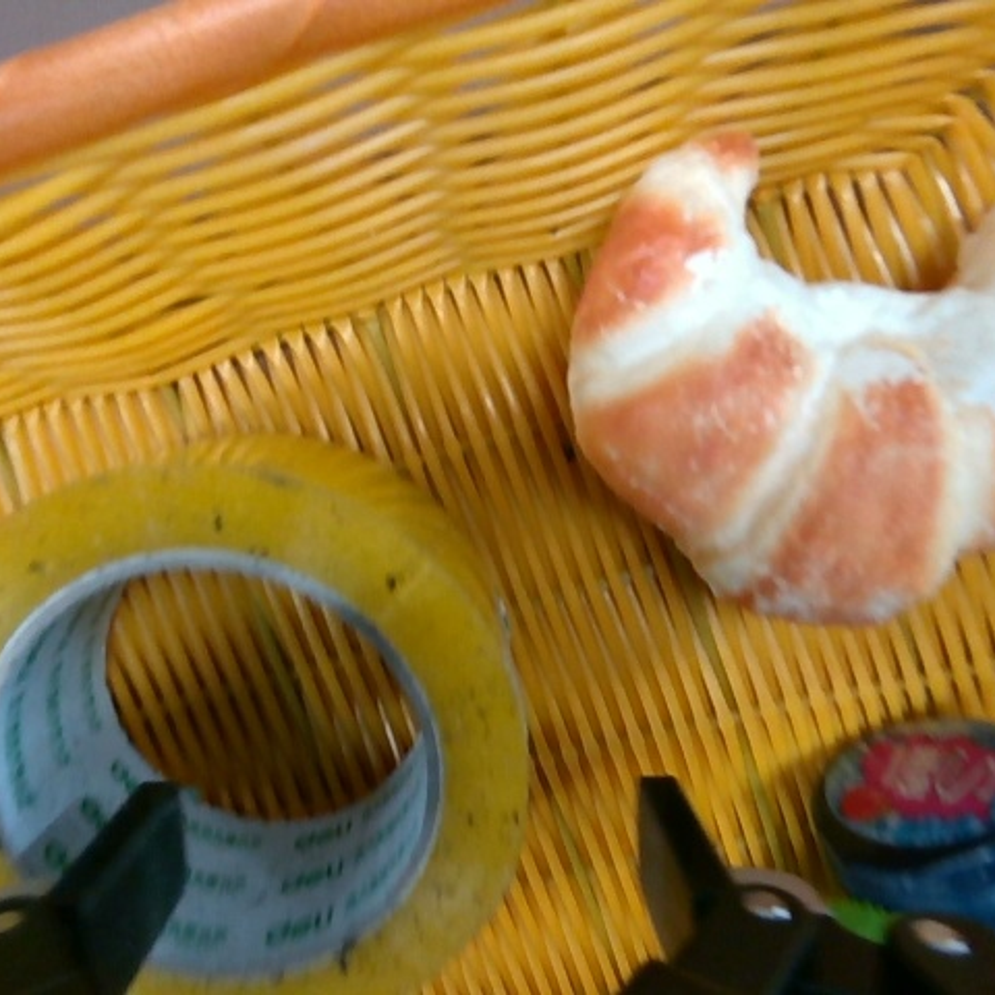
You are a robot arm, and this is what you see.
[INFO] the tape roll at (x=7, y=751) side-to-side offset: Left: 73 millimetres.
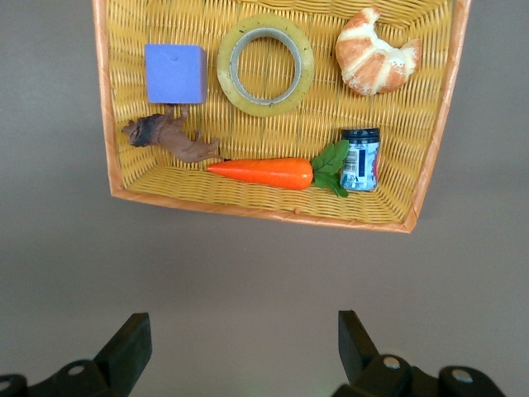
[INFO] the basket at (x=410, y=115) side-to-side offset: Right: 198 millimetres.
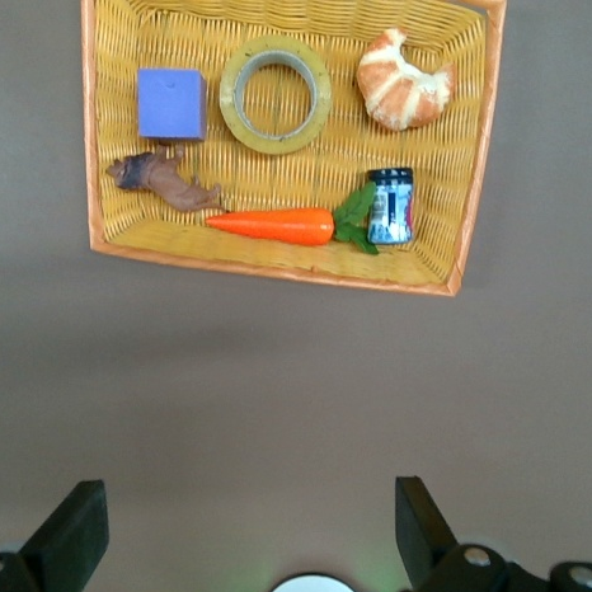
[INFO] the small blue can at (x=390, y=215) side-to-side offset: Right: 126 millimetres.
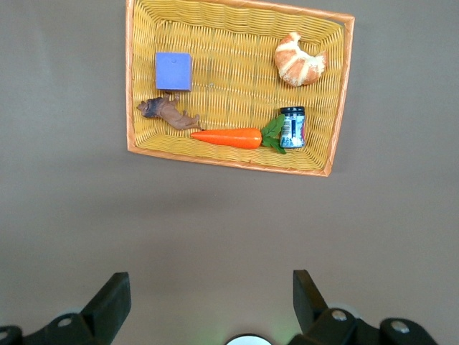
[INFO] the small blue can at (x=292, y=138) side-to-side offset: Right: 133 millimetres.
